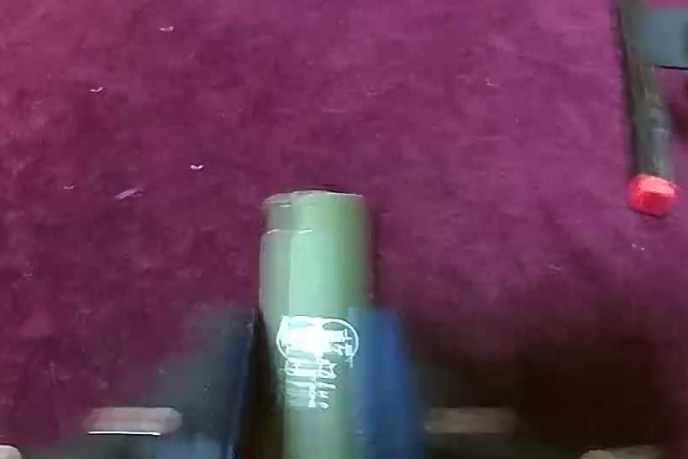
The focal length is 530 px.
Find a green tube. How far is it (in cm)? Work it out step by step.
Pixel: (315, 248)
Edges: (268, 353), (355, 354)
Span in the image = √((355 - 268)² + (354 - 353)²) = 87 px
Real span ≈ 1.8 cm
Depth = focal length × real span / span in the image = 530 × 1.8 / 87 = 11.0 cm
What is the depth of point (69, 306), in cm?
13.3
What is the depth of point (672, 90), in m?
0.176
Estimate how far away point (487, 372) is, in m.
0.123
